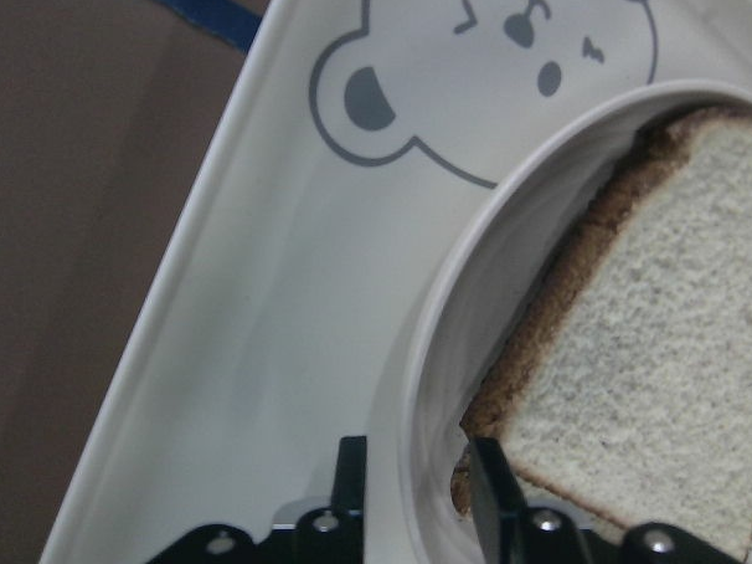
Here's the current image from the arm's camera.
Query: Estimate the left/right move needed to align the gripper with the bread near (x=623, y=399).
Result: Right 6.2 centimetres.
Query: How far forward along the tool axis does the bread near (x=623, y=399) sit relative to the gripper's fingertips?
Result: ~1.4 centimetres.
